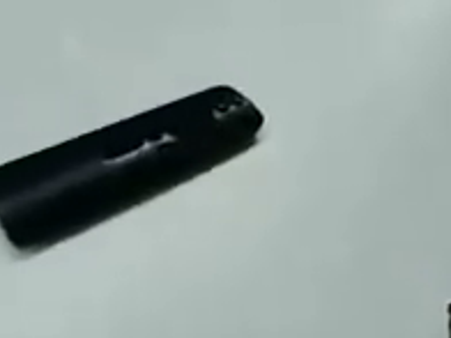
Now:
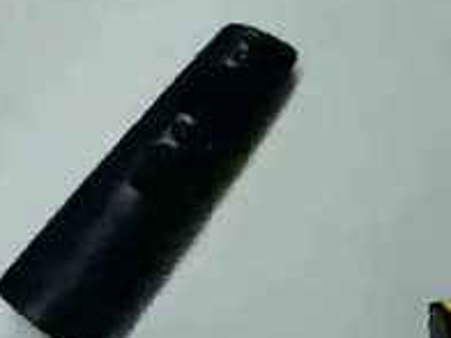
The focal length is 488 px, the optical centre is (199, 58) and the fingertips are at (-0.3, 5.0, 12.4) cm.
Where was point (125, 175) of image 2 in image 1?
[102, 150]
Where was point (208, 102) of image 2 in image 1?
[185, 132]
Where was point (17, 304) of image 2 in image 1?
out of view
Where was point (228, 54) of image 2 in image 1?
[216, 106]
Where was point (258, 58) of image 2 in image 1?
[237, 116]
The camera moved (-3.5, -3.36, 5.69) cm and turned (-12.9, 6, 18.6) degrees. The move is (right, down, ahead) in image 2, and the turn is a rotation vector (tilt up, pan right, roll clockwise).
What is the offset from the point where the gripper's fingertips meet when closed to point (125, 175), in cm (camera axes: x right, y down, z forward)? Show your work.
In image 1: (102, 150)
Lens distortion: small
Corrected for the turn = (102, 150) rotated by (12.9, -6, -18.6) degrees = (68, 76)
Disparity in y = 76 − 175 = -99 px
Pixels from centre = 76 − 58 = 18 px
Depth = (focal length × move down − pixels from centre × move ahead) ÷ disparity = (488 × (-3.36) − 18 × 5.69) ÷ (-99) = (-1639.68 − 102.42) ÷ (-99) = -1742.1 ÷ (-99) = 17.6 cm
Right of the camera ≈ -2.7 cm
Down from the camera ≈ 4.4 cm
From the fingertips = (right, down, depth) − fingertips = (-2.7, 4.4, 17.6) − (-0.3, 5.0, 12.4) = (-2.4, -0.6, 5.2) cm
Would closing now pinch that exact spot? no
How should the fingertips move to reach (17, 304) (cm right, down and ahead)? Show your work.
In image 1: out of view, so can't triangulate
Depth by eye ≈ 14.0 cm
Right of the camera ≈ -6.1 cm
Down from the camera ≈ 8.3 cm
From the fingertips = (right, down, depth) − fingertips = (-6.1, 8.3, 14.0) − (-0.3, 5.0, 12.4) = (-5.8, 3.3, 1.6) cm
Would closing now pinch that exact spot? no
